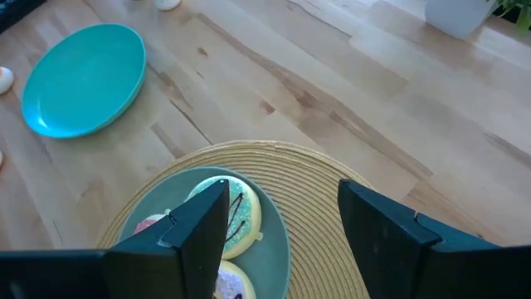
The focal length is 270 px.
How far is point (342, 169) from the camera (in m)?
0.290
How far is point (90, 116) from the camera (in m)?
0.380
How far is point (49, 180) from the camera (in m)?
0.360
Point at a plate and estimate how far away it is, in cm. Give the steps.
Position in the image: (85, 80)
Edge pixels: (28, 125), (141, 40)
Span in the image = √((141 - 28)² + (125 - 40)²) = 141 px
Real span ≈ 19.4 cm
Depth = focal length × real span / span in the image = 270 × 19.4 / 141 = 37.1 cm
